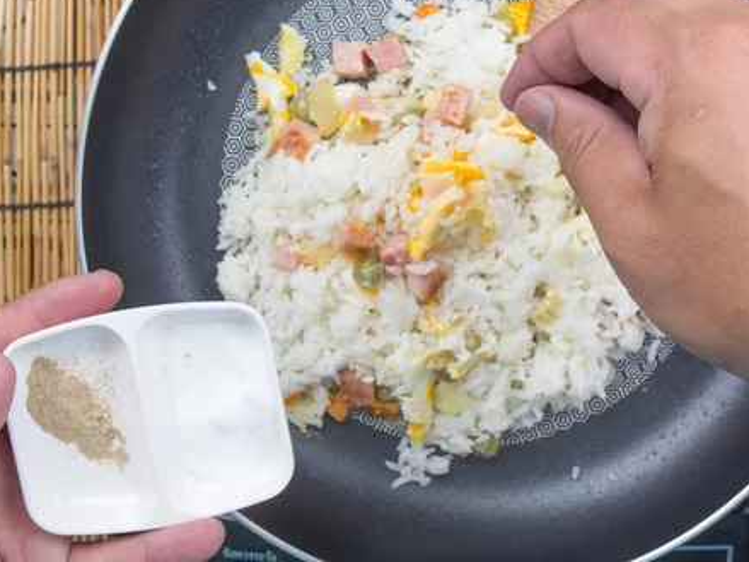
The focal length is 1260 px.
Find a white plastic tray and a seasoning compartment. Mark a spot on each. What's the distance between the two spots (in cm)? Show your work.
White plastic tray: pixel (159, 415), depth ≈ 39.2 cm
Seasoning compartment: pixel (212, 409), depth ≈ 39.7 cm
Offset in the image plane ≈ 1.6 cm
Depth offset = 39.7 - 39.2 = 0.5 cm
Distance = √(offset in the image plane² + depth offset²) = √(1.6² + 0.5²) = 1.7 cm
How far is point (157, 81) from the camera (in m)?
0.45
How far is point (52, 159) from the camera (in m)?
0.48
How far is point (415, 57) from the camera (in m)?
0.45
